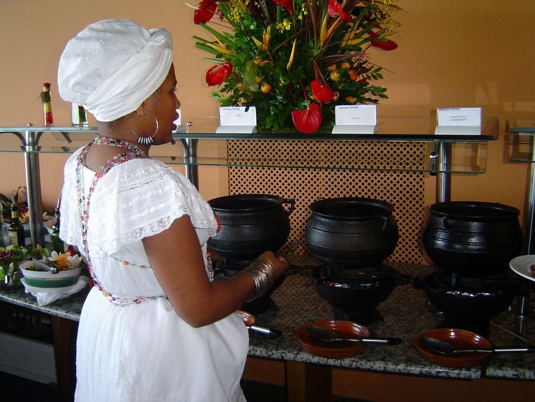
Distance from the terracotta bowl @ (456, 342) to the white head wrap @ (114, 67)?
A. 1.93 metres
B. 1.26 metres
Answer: B
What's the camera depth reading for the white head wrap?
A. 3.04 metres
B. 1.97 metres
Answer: B
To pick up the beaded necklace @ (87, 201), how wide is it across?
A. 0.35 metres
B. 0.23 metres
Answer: B
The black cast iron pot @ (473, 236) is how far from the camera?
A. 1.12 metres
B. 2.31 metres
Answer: B
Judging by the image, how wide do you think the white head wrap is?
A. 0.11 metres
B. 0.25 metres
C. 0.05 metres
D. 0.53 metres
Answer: B
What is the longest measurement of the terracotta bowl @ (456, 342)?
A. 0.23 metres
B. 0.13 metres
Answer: A
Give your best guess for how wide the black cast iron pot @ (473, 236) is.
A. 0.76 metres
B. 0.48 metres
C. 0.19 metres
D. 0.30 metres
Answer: D
